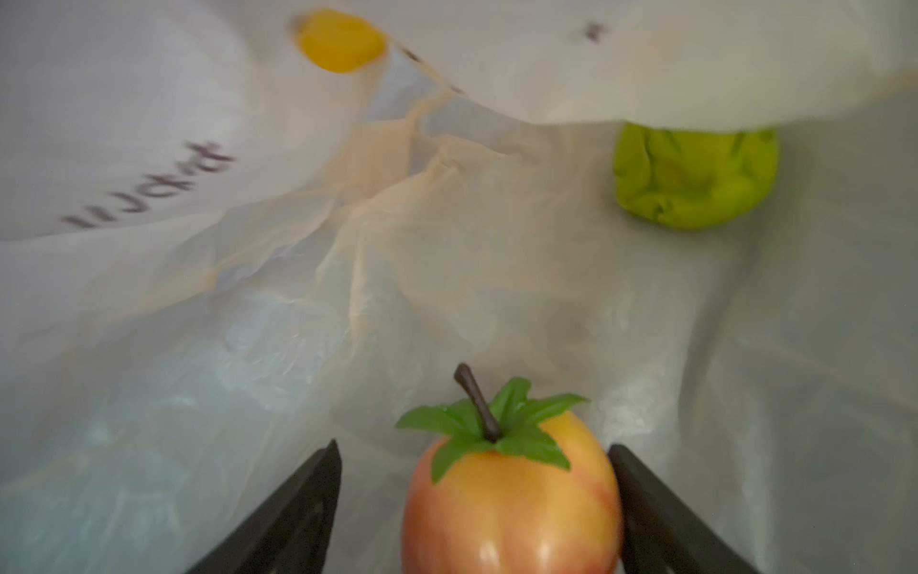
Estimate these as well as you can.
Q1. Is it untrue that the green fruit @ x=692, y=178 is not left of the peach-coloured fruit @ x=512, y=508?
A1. no

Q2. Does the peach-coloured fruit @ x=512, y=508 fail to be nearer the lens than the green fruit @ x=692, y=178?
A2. no

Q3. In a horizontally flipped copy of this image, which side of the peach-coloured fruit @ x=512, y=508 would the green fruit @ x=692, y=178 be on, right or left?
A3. left

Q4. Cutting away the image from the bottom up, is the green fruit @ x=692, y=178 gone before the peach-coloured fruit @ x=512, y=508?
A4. no

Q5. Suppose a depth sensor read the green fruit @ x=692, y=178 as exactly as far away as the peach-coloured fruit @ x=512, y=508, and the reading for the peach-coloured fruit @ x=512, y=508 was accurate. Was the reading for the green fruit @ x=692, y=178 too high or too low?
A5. too low

